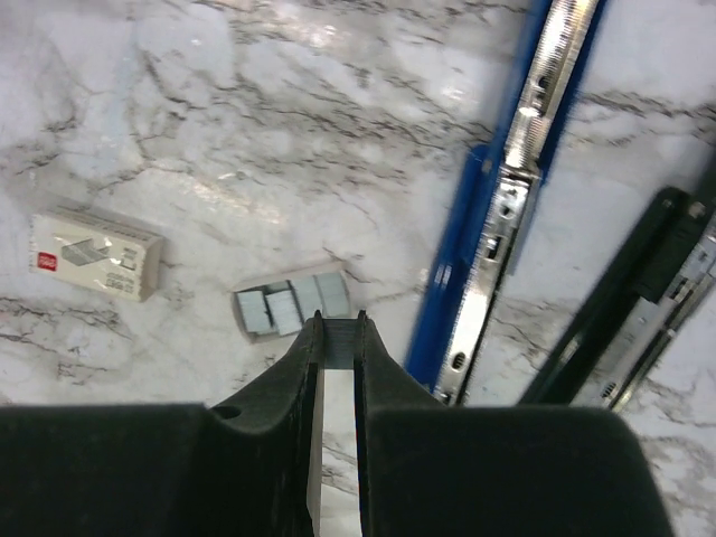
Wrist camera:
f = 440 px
Q1. Tell me the width of the small whitish cardboard box located at (87, 251) in the real world.
A) 11.8 centimeters
B) 1.8 centimeters
C) 6.3 centimeters
D) 3.4 centimeters
A1. D)

Q2. Checking: how far is the blue stapler from my camera right now?
A) 6.2 centimeters
B) 10.3 centimeters
C) 17.0 centimeters
D) 28.2 centimeters
A2. C)

Q3. What distance separates the small whitish cardboard box located at (87, 251) from the blue stapler located at (506, 172)?
A) 79.3 centimeters
B) 18.8 centimeters
C) 162.7 centimeters
D) 38.6 centimeters
A3. B)

